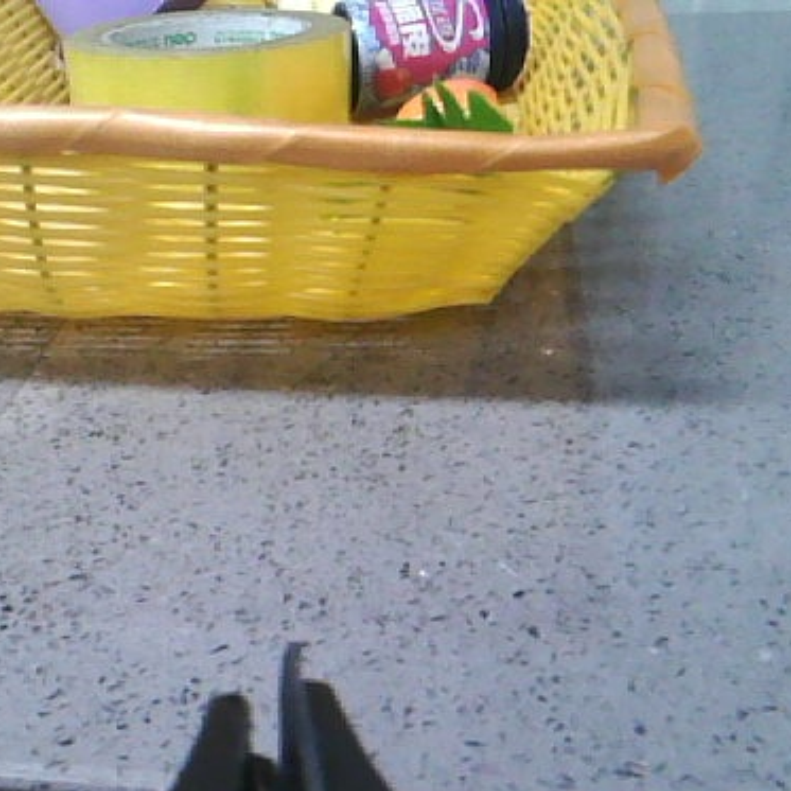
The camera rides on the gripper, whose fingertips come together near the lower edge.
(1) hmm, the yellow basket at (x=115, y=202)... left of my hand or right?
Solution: left
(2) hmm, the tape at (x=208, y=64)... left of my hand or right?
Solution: left
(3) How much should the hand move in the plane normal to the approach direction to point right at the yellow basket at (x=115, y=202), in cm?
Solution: 3.9 to the left; 4.5 up
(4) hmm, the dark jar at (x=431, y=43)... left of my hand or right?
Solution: right
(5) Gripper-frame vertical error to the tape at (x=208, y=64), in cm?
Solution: 7.9 up
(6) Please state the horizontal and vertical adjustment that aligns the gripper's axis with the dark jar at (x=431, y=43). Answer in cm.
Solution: 7.0 to the right; 9.0 up
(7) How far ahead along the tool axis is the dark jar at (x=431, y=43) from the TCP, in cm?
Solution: 38.9
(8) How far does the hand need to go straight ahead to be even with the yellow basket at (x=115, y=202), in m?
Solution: 0.175
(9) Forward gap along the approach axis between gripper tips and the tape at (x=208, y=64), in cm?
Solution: 29.4
